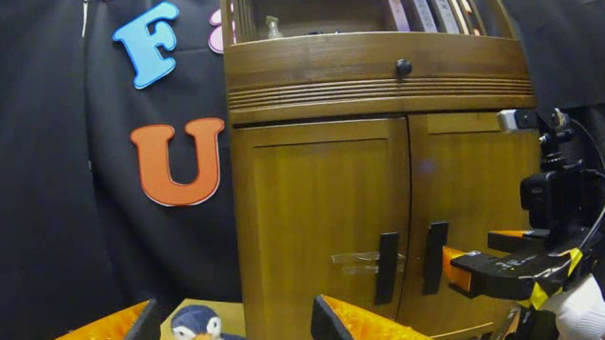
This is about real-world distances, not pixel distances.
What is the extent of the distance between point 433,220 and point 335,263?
175mm

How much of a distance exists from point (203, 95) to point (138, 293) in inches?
32.72

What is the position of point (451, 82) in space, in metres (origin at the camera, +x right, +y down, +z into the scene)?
(0.245, -0.155, 0.433)

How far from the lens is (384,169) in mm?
446

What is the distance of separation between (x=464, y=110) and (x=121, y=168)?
94.2cm

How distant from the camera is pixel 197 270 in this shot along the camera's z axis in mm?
911

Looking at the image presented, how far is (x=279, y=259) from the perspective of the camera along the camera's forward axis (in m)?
0.468

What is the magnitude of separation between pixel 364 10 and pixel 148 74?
0.712 meters

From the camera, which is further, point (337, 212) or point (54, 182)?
point (54, 182)

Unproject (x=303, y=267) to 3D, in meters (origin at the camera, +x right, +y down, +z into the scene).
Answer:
(0.006, 0.176, 0.468)

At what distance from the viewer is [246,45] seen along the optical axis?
439mm

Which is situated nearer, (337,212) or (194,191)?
(337,212)

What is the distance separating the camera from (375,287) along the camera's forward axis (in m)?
0.466

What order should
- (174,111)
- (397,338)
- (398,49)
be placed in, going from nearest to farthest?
1. (397,338)
2. (398,49)
3. (174,111)

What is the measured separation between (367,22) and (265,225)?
0.686 meters

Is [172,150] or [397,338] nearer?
[397,338]

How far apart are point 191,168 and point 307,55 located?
1.968ft

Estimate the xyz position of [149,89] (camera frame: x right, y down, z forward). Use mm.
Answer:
(-488, -305, 866)

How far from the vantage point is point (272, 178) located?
0.451 m

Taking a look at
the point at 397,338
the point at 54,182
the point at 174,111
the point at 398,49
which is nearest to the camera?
the point at 397,338

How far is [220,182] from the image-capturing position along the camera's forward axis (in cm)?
88.7

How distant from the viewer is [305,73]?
1.440 feet

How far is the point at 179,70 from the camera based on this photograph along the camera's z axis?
0.872 meters
